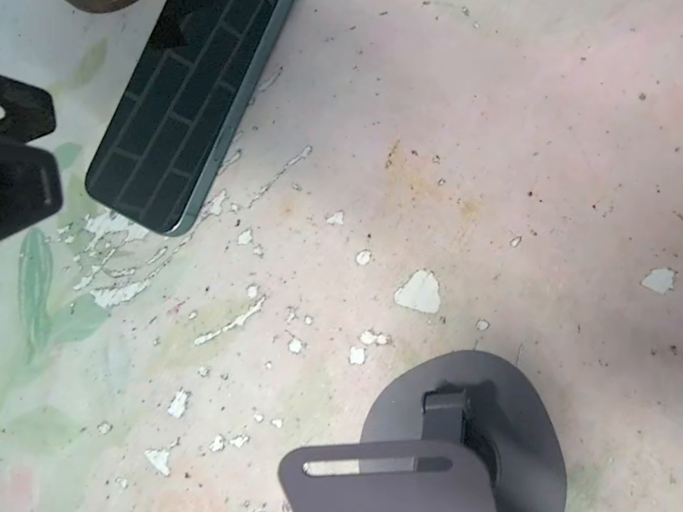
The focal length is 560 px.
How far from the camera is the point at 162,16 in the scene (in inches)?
13.28

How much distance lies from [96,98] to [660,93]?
0.990 feet

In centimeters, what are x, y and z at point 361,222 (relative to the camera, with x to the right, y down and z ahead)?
(1.2, -1.4, 26.6)

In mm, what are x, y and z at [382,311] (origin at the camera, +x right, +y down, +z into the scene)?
(21, 23, 254)

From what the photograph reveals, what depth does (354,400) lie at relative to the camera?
253mm

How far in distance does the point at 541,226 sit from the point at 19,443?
27.8 centimetres

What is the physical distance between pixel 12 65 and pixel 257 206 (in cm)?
19.9

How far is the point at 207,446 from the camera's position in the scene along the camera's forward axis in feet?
0.931

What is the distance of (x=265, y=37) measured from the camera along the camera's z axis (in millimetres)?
300

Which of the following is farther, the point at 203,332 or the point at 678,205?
the point at 203,332

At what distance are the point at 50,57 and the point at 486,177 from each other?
0.912 ft

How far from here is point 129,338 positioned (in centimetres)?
31.5

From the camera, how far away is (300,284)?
10.84 inches

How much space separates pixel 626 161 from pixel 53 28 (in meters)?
0.342

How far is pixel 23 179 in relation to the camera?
15.0 cm

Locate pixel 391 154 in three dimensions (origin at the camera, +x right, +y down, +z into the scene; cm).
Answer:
(2.6, -4.4, 26.5)

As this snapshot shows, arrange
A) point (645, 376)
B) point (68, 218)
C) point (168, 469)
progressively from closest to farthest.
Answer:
point (645, 376) < point (168, 469) < point (68, 218)

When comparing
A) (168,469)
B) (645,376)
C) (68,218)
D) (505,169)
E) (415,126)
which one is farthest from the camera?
(68,218)

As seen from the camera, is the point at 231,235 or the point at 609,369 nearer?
the point at 609,369

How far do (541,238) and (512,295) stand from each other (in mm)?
25

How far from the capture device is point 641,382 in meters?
0.198

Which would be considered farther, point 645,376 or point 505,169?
point 505,169

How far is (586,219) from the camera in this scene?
21.7 centimetres
